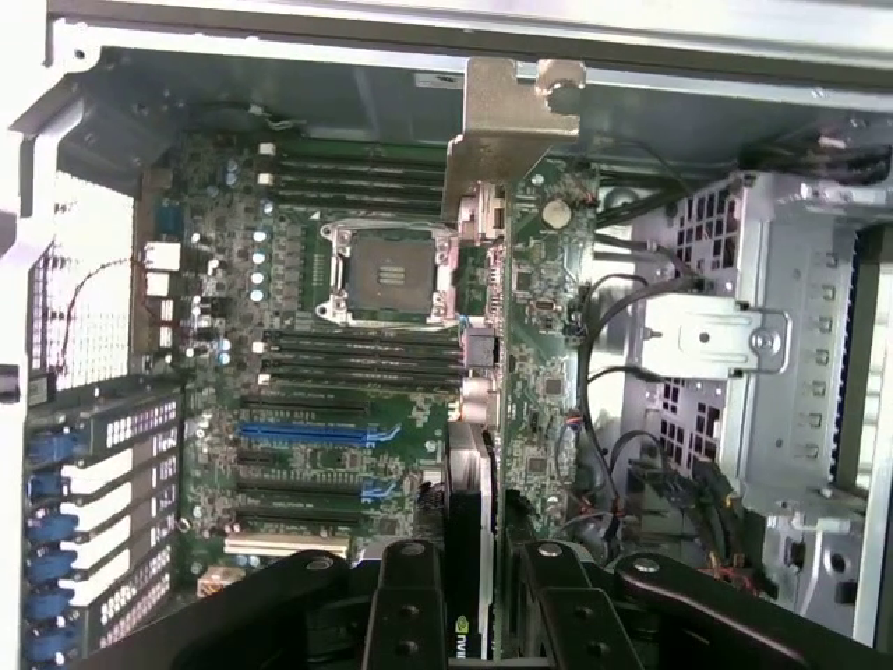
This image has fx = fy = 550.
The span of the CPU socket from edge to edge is 9 centimeters.
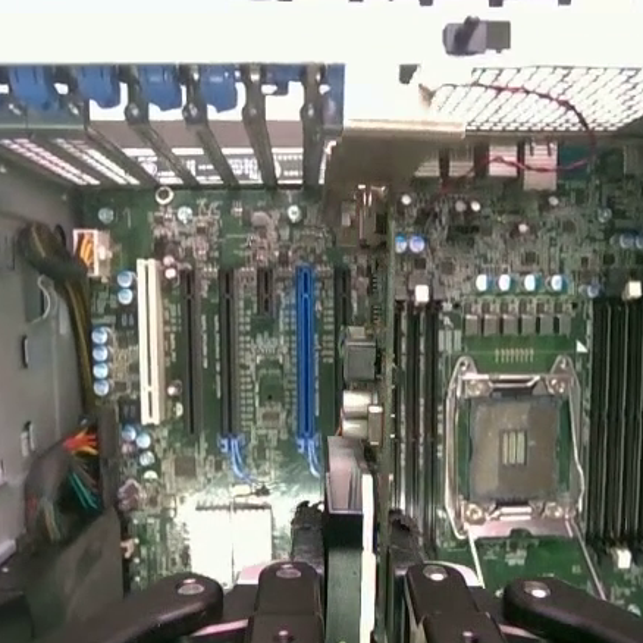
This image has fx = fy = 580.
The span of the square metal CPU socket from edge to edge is 5 centimeters.
